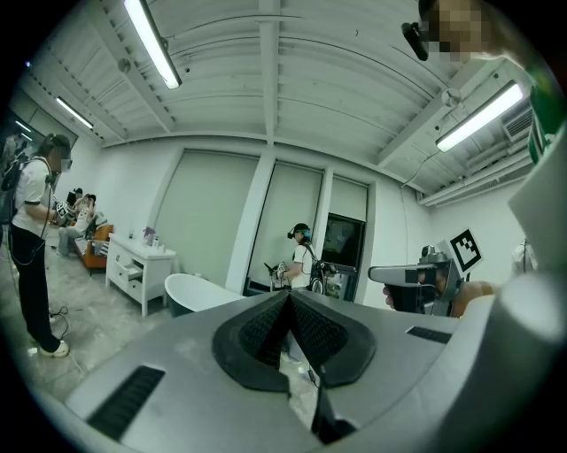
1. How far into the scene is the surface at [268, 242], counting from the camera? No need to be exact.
1.9 metres
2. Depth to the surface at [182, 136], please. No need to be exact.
1.8 metres
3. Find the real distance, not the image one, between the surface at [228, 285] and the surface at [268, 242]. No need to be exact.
0.8 metres
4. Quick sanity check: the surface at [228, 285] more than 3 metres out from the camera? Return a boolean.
false
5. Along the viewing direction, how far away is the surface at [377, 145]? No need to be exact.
1.5 metres
